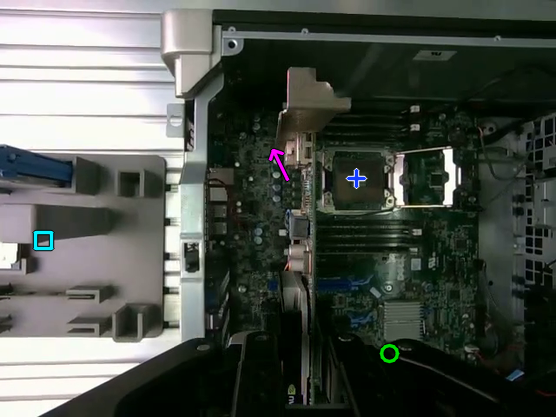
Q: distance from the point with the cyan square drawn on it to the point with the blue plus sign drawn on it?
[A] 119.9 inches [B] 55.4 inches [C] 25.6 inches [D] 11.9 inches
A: [D] 11.9 inches
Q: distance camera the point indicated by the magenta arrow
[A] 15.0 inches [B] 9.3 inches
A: [A] 15.0 inches
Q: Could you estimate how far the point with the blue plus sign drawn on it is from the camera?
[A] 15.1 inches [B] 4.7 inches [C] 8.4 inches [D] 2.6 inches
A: [A] 15.1 inches
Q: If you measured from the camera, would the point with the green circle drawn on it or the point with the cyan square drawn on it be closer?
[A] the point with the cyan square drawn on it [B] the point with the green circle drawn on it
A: [B] the point with the green circle drawn on it
